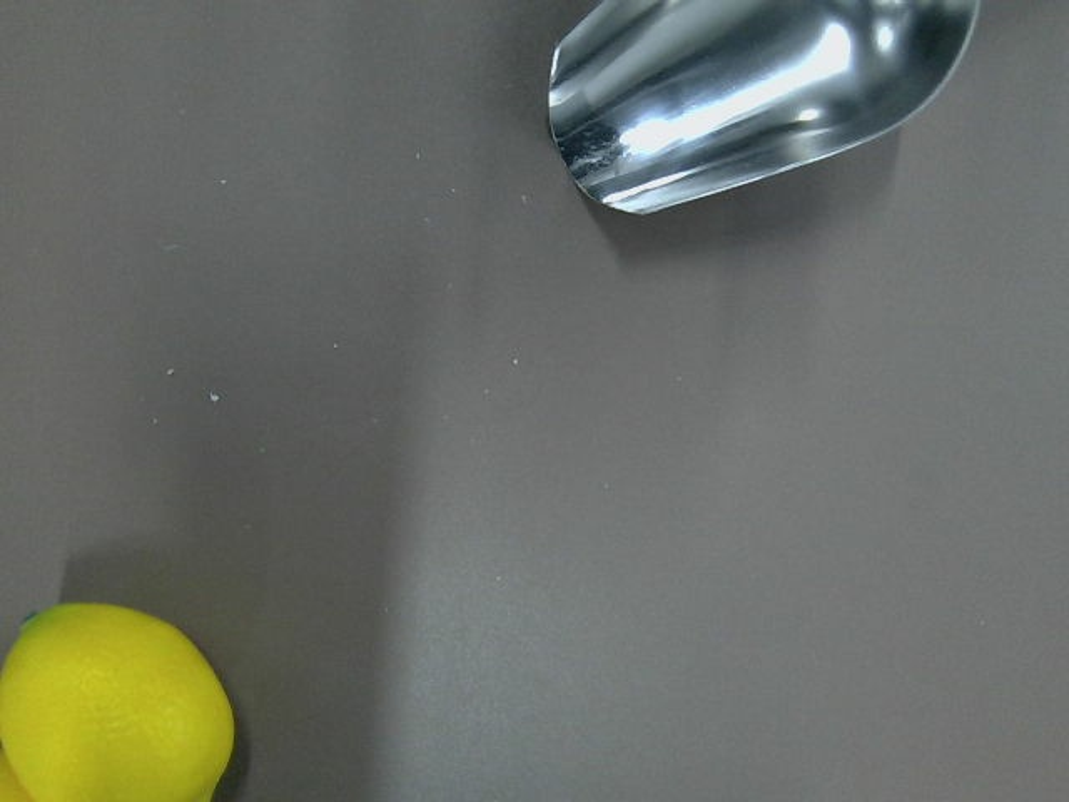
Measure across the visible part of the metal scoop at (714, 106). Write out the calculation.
True size ≈ 13.2 cm
Edge pixels: (548, 106), (922, 106)
Apparent size = 922 - 548 = 374 px
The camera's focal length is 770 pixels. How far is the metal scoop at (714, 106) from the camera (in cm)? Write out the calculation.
Distance from the camera = focal length * true size / apparent size = 770 * 13.2 / 374 = 27.2 cm
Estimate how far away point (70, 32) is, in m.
0.295
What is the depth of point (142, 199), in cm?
30.0
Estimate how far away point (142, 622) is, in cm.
28.3
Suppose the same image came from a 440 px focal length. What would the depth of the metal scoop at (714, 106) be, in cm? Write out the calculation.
Distance from the camera = focal length * true size / apparent size = 440 * 13.2 / 374 = 15.5 cm
